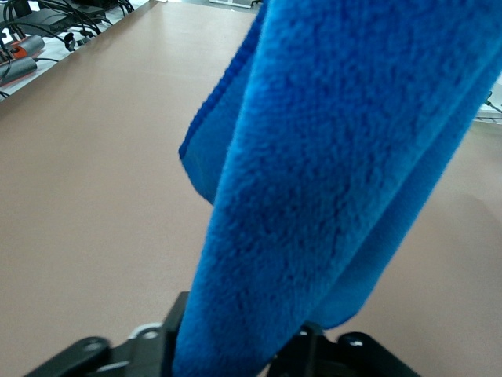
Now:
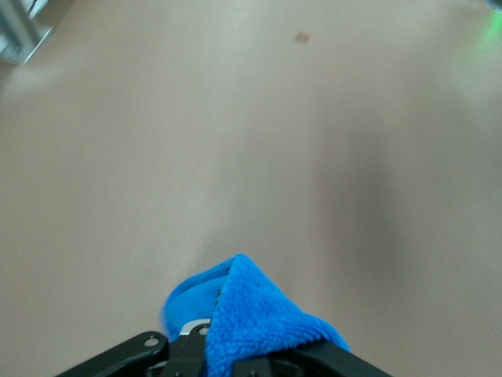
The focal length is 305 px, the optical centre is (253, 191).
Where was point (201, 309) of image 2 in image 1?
moved
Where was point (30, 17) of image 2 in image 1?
out of view
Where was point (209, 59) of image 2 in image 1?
[138, 180]
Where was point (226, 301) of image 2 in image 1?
on the gripper
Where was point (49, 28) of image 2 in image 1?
out of view
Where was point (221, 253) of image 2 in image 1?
out of view
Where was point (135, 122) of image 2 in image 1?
[20, 270]
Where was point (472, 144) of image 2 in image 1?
[456, 260]
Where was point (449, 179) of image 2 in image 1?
[442, 314]
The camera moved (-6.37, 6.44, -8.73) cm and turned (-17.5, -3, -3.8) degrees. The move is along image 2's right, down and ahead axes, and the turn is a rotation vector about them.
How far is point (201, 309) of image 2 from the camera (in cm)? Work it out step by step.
Same point in image 1: it moved, so can't triangulate
Depth ~ 15.0 cm
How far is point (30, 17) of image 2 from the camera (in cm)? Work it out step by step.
Same point in image 1: out of view, so can't triangulate
Depth ~ 45.4 cm
